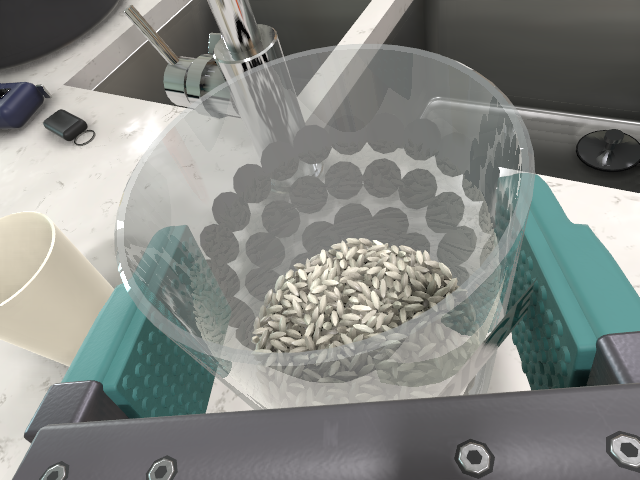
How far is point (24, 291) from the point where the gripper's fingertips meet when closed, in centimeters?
21.4

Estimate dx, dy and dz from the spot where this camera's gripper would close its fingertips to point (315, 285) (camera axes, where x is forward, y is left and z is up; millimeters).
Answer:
(39, 9, -14)

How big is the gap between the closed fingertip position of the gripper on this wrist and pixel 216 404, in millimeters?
211

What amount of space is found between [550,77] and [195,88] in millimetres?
540

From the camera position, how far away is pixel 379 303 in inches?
6.38

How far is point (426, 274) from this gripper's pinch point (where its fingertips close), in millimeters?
48

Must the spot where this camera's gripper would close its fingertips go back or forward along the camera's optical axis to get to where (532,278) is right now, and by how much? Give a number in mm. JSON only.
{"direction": "back", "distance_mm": 38}

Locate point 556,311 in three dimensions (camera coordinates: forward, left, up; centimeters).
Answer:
(8.1, -4.3, -1.3)

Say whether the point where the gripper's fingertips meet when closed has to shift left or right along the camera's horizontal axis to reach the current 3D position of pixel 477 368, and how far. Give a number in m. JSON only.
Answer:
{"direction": "right", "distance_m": 0.026}

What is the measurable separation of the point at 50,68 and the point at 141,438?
750mm

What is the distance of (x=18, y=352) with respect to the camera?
1.182 feet

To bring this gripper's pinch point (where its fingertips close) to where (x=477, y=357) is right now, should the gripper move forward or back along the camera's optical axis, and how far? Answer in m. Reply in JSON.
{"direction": "back", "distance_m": 0.043}

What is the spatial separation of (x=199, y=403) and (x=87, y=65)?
2.194 ft

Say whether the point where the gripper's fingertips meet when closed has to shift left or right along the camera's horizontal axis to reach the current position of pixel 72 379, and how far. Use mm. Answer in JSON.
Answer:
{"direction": "left", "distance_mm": 57}

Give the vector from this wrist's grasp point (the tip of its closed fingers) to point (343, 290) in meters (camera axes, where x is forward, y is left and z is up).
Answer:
(0.045, -0.002, -0.016)

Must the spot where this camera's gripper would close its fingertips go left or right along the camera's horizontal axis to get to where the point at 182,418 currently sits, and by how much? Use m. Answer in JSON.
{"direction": "left", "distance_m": 0.029}

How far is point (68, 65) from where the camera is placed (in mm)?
651

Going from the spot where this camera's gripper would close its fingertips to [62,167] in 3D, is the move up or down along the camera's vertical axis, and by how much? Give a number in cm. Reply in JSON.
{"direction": "up", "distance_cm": 8.5}

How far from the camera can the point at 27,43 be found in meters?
0.66

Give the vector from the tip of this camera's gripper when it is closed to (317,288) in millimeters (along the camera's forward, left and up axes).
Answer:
(37, 8, -14)
